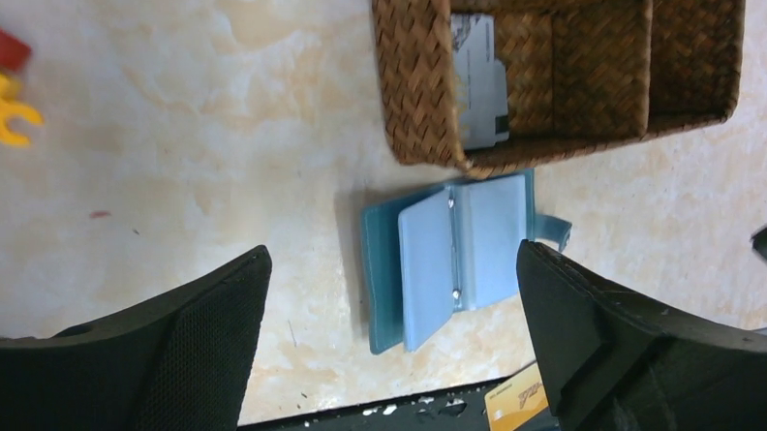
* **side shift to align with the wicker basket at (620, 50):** 146 millimetres right.
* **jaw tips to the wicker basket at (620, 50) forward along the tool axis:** 172 millimetres.
